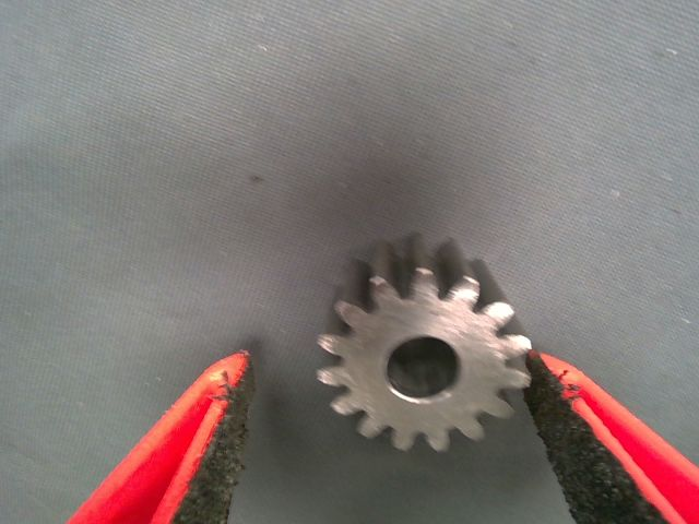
Distance from camera: which is greater, the surface at (593, 451) or the gear located at (425, 367)?
a. the gear located at (425, 367)
b. the surface at (593, 451)
-> a
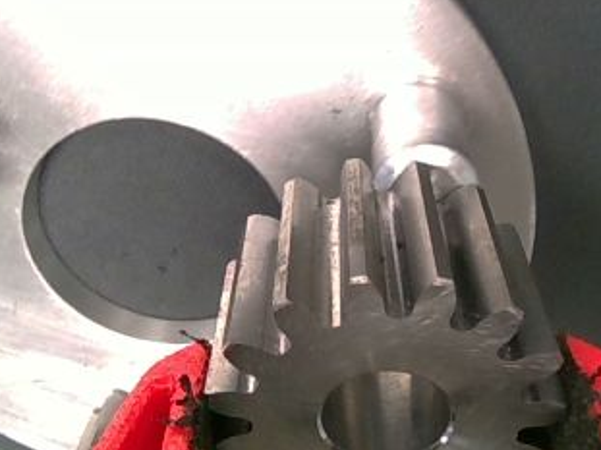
Distance from camera: which is greater, the surface at (89, 10) or the surface at (397, 385)?
a. the surface at (89, 10)
b. the surface at (397, 385)
-> a
